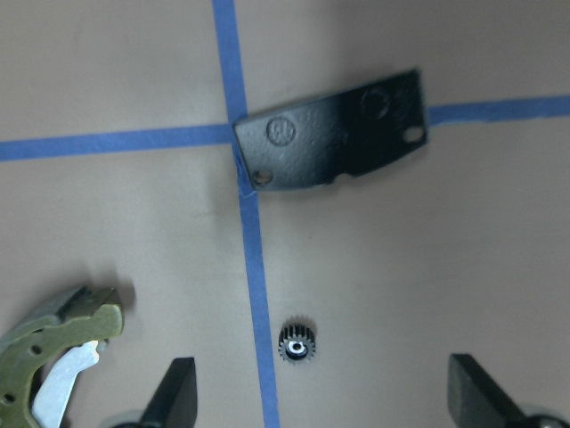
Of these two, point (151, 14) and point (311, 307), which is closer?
point (151, 14)

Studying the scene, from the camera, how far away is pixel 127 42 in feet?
0.671

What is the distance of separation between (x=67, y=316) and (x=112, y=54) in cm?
14.0

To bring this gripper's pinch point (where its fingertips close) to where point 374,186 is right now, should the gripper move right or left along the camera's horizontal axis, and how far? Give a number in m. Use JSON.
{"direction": "right", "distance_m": 0.036}

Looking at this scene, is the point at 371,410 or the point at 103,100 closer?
the point at 103,100

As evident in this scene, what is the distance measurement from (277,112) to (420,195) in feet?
0.301

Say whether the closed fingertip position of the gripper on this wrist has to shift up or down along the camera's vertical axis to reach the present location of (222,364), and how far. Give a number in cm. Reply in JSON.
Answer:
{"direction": "down", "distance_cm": 3.8}

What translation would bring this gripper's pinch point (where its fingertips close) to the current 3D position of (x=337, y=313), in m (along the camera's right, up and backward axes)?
(0.018, -0.003, -0.092)

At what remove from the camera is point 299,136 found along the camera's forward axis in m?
0.207

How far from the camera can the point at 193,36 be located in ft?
0.669

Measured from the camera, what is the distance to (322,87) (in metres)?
0.213

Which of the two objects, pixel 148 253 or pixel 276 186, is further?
pixel 148 253

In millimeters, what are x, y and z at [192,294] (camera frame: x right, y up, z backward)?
(-58, -49, -248)

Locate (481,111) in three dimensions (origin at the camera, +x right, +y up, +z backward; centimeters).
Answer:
(10.1, 5.3, -21.5)

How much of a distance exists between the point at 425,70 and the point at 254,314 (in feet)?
0.548

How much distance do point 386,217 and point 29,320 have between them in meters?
0.204

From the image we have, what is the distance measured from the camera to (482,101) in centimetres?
21.3

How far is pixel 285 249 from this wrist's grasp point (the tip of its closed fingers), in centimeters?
8.9

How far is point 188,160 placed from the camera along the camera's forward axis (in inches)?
8.78

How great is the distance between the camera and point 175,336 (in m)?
0.257

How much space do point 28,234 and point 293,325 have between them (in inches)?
6.47

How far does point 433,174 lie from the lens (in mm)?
225

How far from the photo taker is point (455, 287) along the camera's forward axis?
24.6cm

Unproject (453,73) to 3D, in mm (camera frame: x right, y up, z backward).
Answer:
(84, 71, -209)

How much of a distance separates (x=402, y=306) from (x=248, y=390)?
0.374ft

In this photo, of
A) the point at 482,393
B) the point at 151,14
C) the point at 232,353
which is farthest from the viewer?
the point at 232,353

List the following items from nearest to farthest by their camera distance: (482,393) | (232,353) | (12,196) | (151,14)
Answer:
(482,393)
(151,14)
(12,196)
(232,353)
